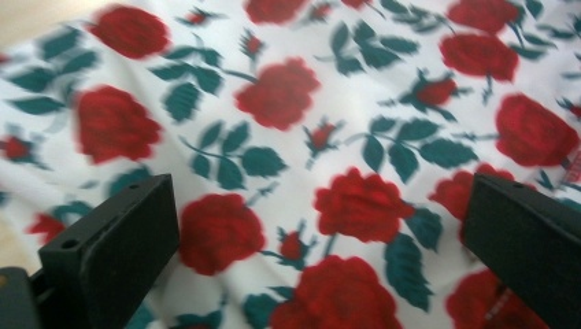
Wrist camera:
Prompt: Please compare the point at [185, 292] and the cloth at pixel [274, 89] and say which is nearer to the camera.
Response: the point at [185, 292]

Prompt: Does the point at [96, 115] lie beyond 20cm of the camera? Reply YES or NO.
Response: NO

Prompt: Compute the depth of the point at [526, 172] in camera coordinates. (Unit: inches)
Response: 4.4in

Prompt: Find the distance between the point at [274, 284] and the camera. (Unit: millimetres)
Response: 96mm

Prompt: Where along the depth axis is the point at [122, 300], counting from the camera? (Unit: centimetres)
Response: 6.5cm

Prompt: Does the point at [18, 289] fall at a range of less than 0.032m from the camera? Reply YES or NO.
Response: NO

